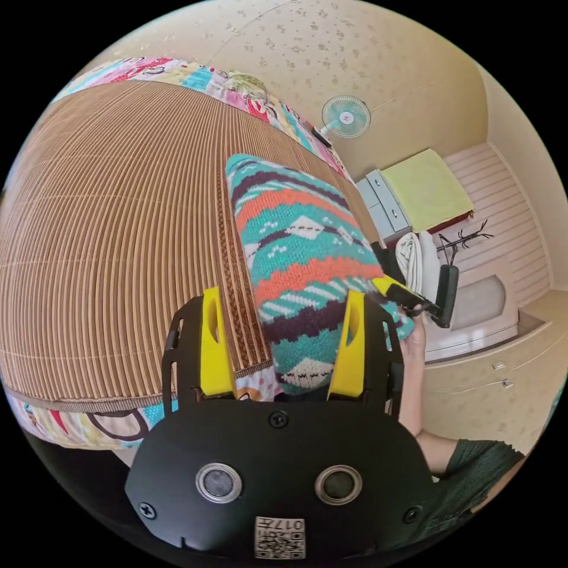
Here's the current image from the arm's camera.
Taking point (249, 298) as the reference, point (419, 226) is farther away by 1.68 metres.
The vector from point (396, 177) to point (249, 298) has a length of 3.19 metres.
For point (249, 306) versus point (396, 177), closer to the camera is point (249, 306).
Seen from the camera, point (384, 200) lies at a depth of 2.11 metres.
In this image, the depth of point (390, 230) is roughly 2.12 metres.
